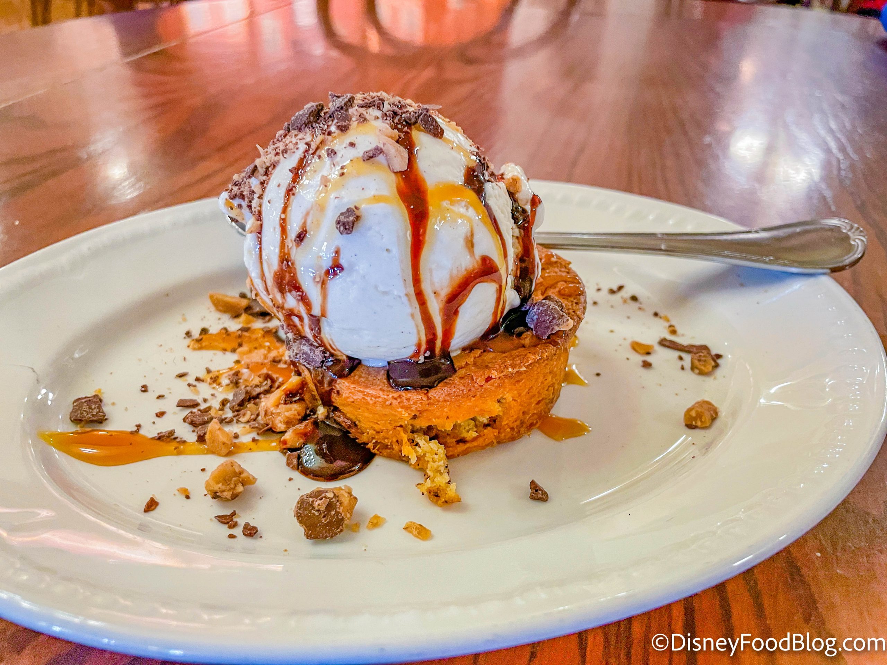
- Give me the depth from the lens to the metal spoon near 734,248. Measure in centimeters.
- It's 21.8 centimeters away.
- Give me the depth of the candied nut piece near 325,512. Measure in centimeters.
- It's 16.0 centimeters away.
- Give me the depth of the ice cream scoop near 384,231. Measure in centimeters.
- It's 16.1 centimeters away.
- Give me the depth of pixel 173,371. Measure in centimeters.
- It's 20.8 centimeters away.
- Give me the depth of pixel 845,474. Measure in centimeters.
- It's 14.9 centimeters away.
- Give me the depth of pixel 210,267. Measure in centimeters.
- It's 23.5 centimeters away.
